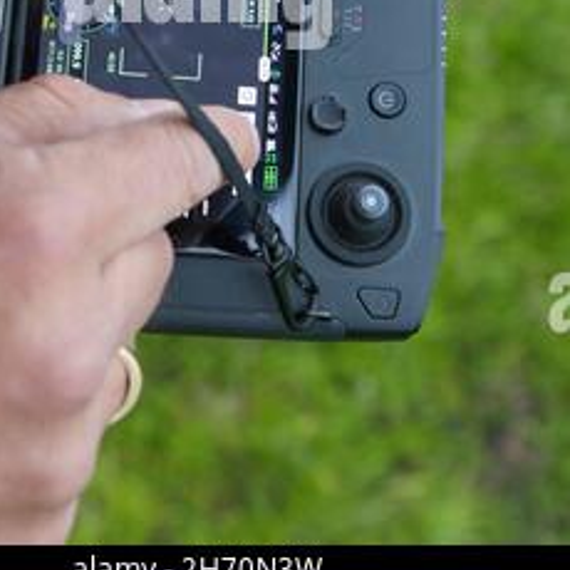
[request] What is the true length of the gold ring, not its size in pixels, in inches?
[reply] 0.7 in
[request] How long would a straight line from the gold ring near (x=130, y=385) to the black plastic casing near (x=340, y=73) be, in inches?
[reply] 4.8 in
